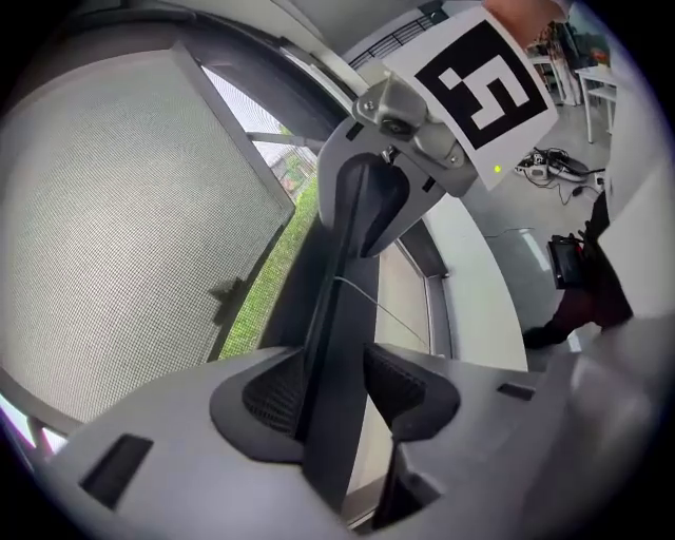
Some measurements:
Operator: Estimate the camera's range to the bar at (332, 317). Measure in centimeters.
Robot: 11.6 cm
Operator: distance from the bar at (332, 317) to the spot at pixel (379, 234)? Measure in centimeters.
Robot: 8.4 cm
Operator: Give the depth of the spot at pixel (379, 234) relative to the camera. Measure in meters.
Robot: 0.142 m
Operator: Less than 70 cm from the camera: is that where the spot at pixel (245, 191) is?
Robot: yes
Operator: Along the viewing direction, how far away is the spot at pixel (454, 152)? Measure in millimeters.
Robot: 76 mm
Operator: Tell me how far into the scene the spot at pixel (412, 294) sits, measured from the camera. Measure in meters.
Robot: 0.673 m
